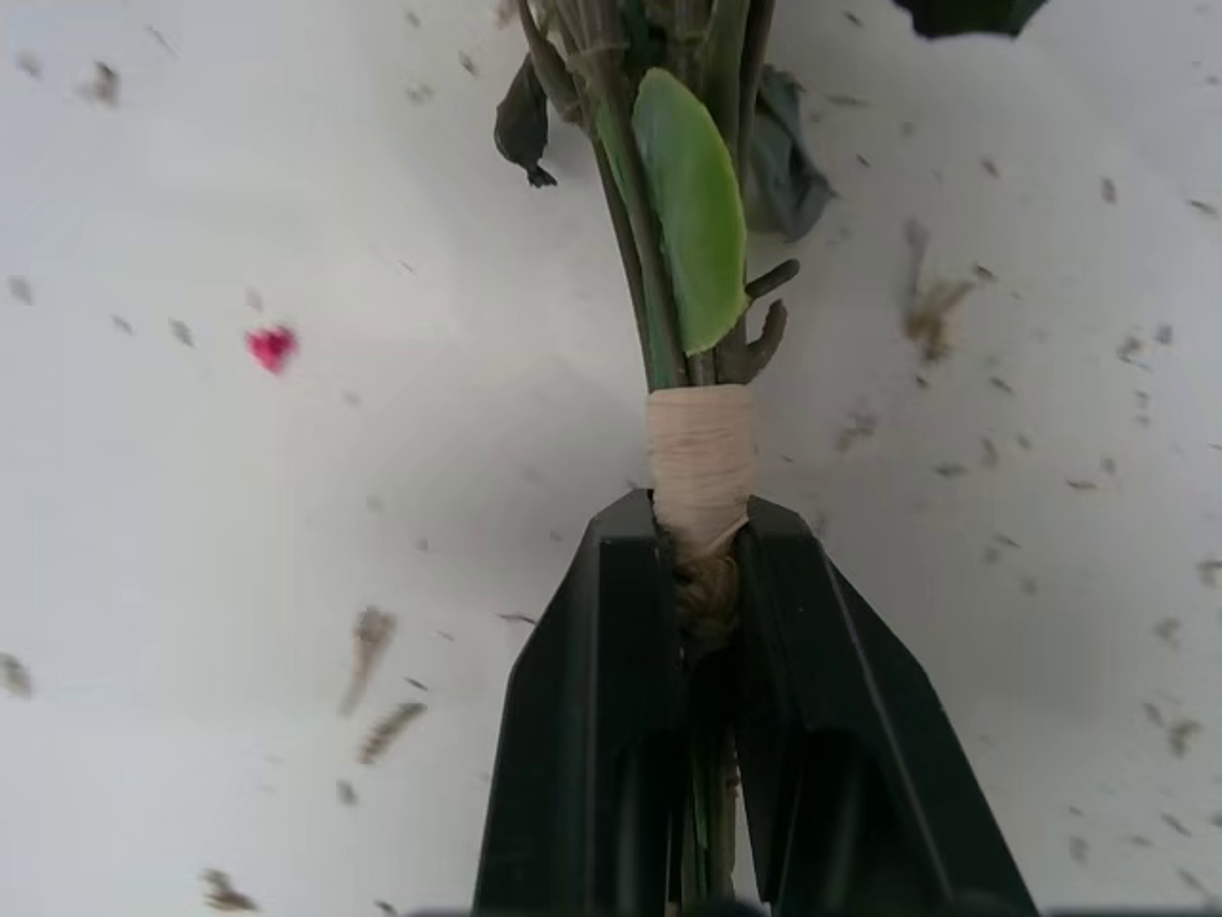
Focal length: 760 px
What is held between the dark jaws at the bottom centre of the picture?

It is a bundle of plant stems with a wrapped binding.

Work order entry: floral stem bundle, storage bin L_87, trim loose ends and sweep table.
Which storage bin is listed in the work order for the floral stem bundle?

L_87

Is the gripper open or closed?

The gripper is closed around the bundle of stems.

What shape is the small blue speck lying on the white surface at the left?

It's pinkish-red, roughly heart-shaped.

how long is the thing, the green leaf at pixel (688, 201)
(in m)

I'd say 0.029 metres.

